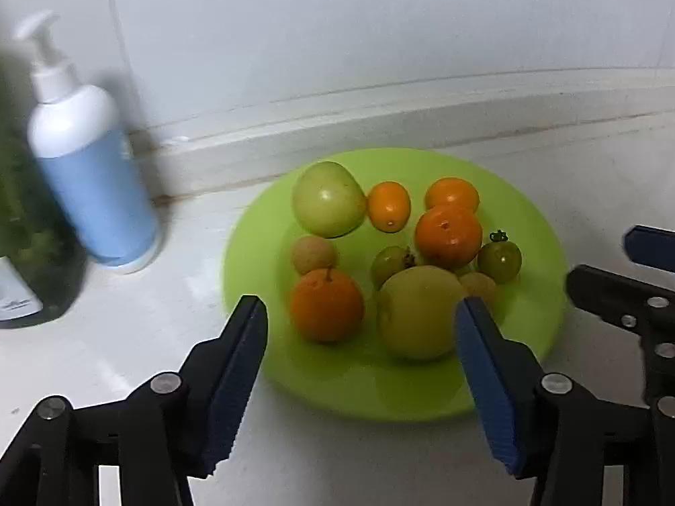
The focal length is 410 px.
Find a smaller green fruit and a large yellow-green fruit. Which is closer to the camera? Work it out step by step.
Smaller green fruit: at (393, 260), depth ≈ 23.8 cm
Large yellow-green fruit: at (416, 302), depth ≈ 19.6 cm
Comparison: 19.6 < 23.8
Closer to the camera: large yellow-green fruit
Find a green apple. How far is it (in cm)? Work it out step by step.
Position in the image: (326, 199)
Opposite edges: (304, 171), (348, 231)
Span in pixels = √((348 − 304)² + (231 − 171)²) = 74 px
Real span ≈ 4.9 cm
Depth = focal length × real span ÷ span in pixels = 410 × 4.9 ÷ 74 = 27.1 cm
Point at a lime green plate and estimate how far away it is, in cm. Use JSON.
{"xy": [356, 378], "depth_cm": 20.0}
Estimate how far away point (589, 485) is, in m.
0.044
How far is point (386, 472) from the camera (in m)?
0.171
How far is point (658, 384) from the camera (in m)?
0.084
